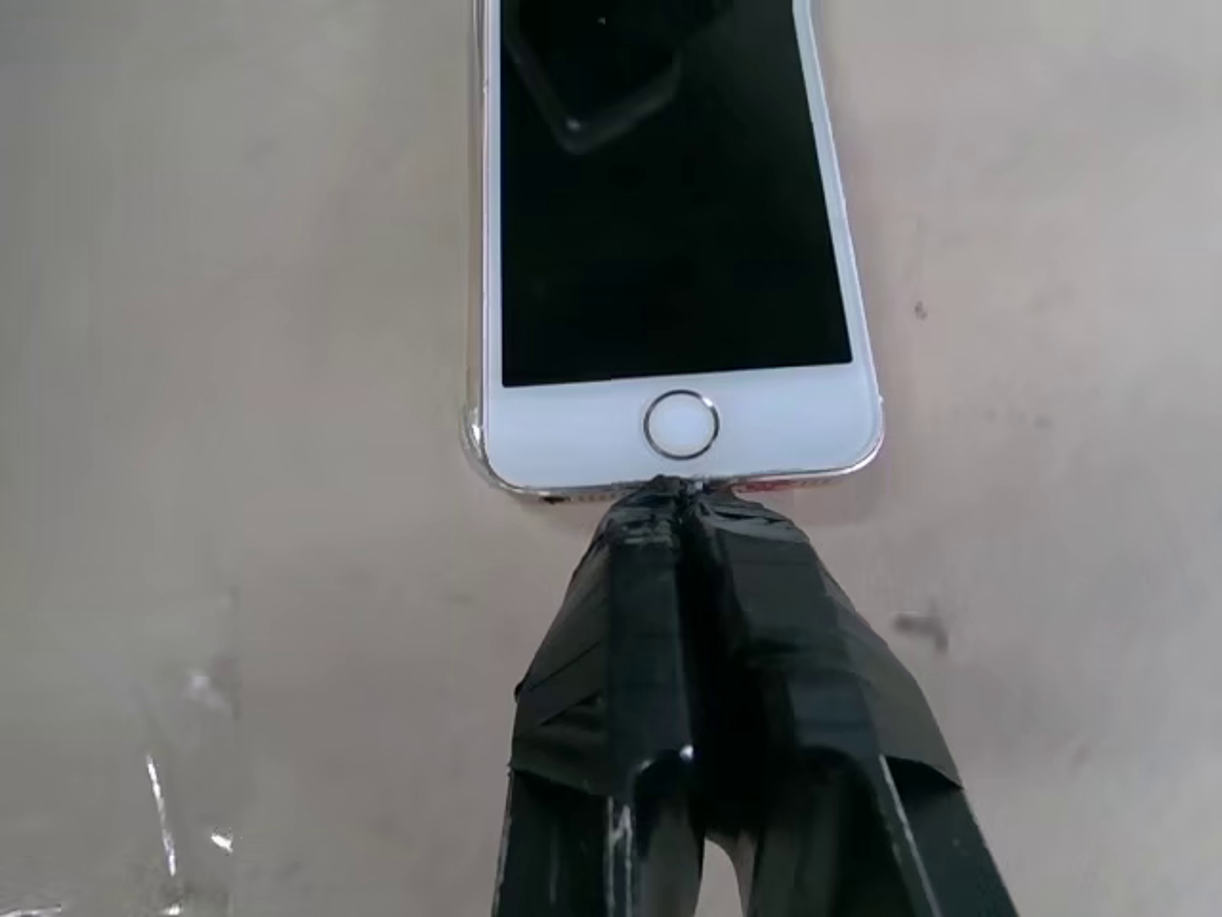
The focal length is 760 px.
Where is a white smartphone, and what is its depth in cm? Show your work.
Pixel: (676, 325)
Endpoints: (480, 248), (850, 248)
Apparent span = 850 - 480 = 370 px
Real span ≈ 6.1 cm
Distance from the camera = focal length * real span / apparent span = 760 * 6.1 / 370 = 12.5 cm
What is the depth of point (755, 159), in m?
0.13
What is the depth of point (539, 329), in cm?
12.0
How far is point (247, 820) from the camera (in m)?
0.11
